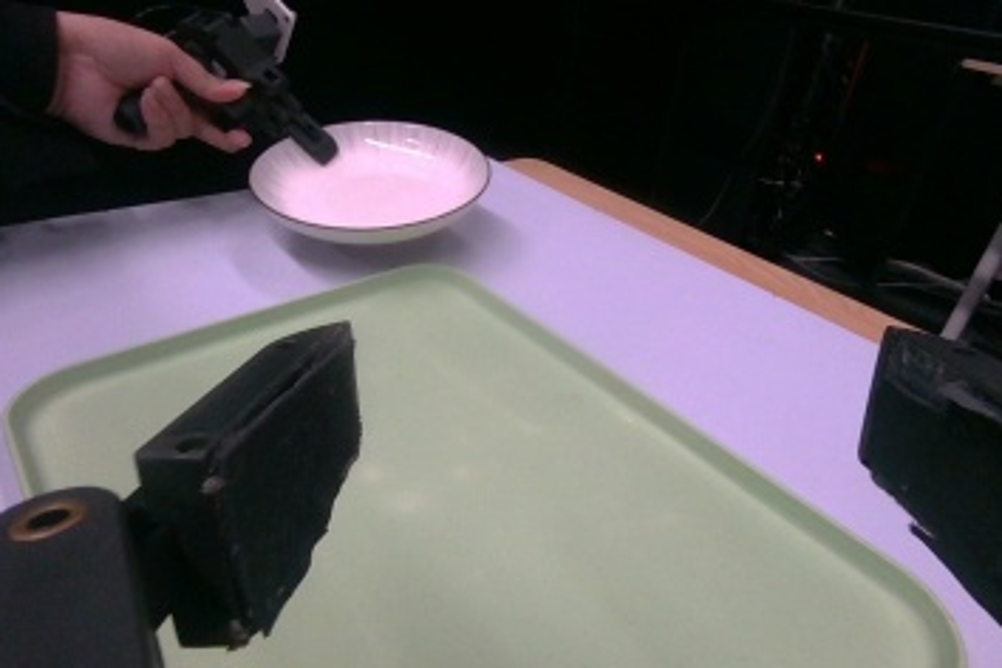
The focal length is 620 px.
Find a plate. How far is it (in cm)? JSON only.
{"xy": [406, 179], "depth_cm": 53.1}
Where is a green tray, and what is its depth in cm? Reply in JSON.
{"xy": [559, 536], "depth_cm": 27.5}
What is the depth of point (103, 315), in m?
0.381
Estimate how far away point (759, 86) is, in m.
1.497
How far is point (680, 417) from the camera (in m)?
0.334
